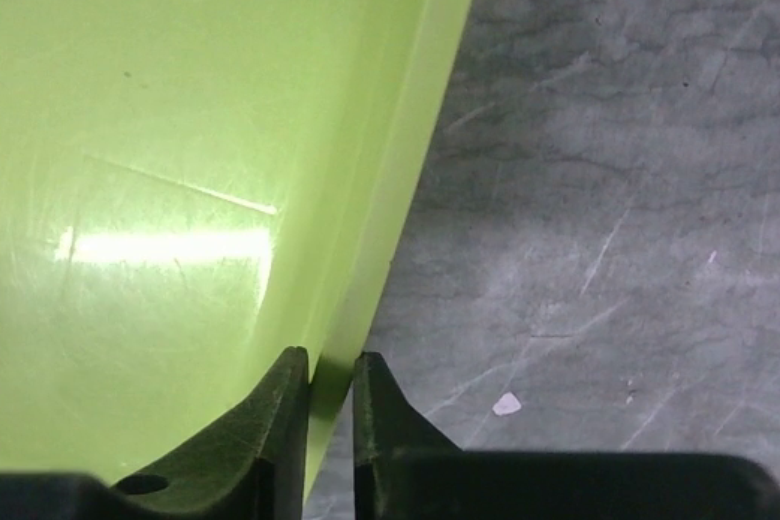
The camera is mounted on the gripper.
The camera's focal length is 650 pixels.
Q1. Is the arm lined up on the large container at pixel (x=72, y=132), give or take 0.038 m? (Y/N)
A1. N

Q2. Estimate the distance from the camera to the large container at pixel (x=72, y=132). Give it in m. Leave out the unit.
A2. 0.208

